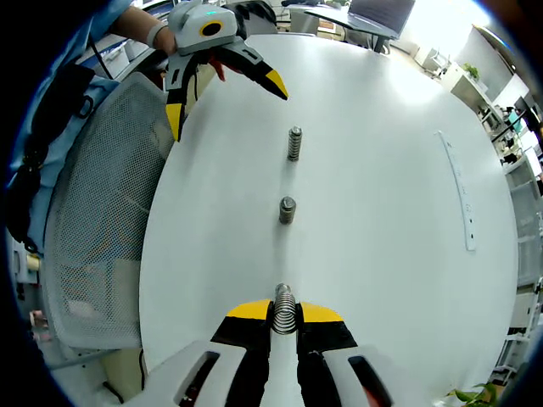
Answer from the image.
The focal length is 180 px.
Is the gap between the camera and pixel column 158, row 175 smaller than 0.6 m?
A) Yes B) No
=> A) Yes
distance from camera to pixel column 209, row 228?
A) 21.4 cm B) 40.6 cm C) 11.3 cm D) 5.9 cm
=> A) 21.4 cm
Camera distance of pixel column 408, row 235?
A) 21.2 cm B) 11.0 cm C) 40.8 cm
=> A) 21.2 cm
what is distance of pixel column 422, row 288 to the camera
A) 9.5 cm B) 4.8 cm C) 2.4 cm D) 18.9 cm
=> D) 18.9 cm
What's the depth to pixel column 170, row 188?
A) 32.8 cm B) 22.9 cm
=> B) 22.9 cm
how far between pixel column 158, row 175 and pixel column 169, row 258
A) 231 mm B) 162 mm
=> B) 162 mm
